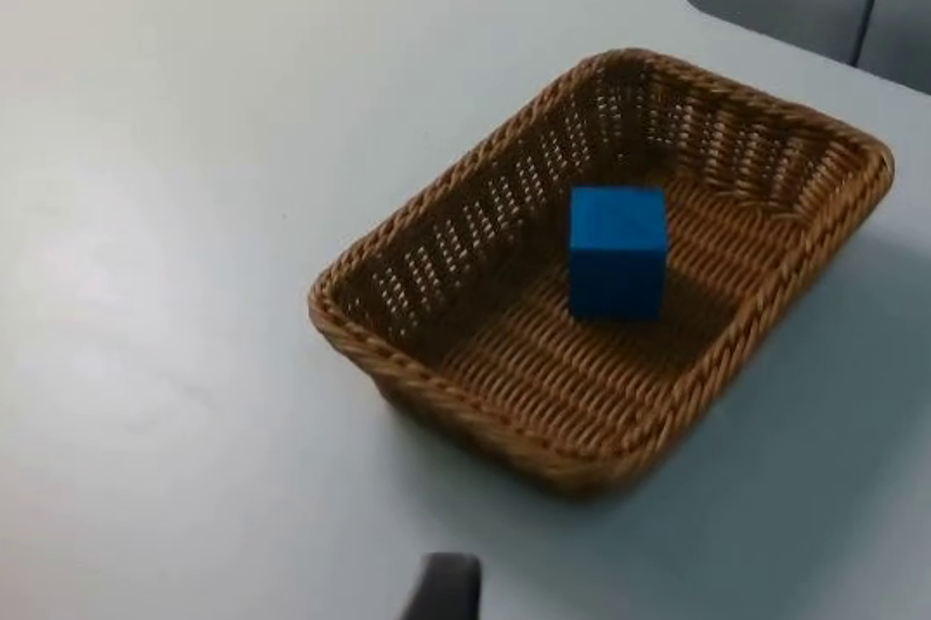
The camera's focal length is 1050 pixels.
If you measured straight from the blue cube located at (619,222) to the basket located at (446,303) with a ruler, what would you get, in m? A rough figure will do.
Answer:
0.10 meters
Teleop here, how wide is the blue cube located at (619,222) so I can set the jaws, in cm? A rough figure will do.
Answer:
5 centimeters
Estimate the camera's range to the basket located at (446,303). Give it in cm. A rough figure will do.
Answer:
58 centimeters
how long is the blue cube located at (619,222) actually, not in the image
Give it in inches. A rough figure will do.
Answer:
3 inches
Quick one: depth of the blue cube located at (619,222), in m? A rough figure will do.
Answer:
0.54 meters
